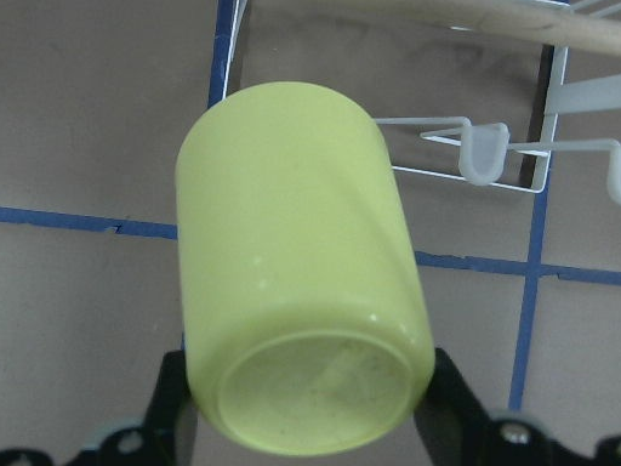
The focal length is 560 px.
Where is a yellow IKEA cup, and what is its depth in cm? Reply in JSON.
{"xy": [312, 351], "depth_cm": 12.2}
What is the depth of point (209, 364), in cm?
12.6
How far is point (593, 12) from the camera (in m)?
0.397
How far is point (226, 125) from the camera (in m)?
0.165
